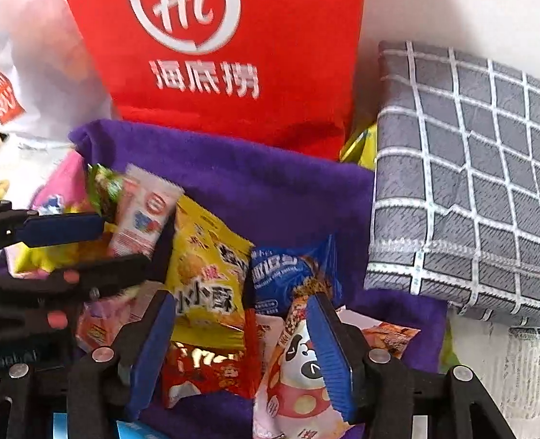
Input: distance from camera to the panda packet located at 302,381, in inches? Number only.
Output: 4.6
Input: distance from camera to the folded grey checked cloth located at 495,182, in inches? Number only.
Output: 7.0
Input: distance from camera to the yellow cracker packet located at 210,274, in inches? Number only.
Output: 6.1
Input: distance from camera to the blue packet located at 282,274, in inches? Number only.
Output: 7.5
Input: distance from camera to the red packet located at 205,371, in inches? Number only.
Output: 6.0
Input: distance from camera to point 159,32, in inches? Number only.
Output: 6.8
